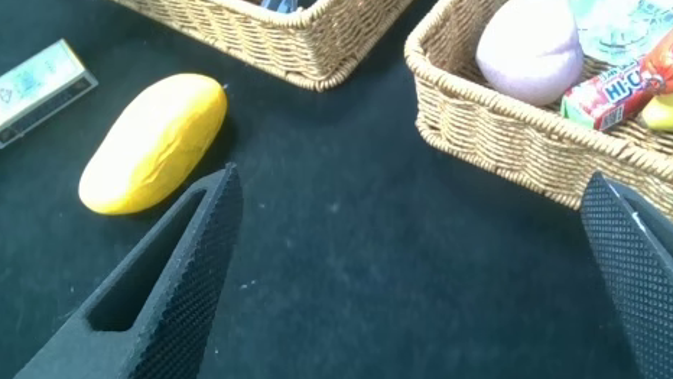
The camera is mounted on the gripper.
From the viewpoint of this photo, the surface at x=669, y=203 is 8.2 inches away.
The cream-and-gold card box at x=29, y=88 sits 16.6 inches from the camera.
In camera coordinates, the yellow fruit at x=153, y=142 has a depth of 12.6 inches.
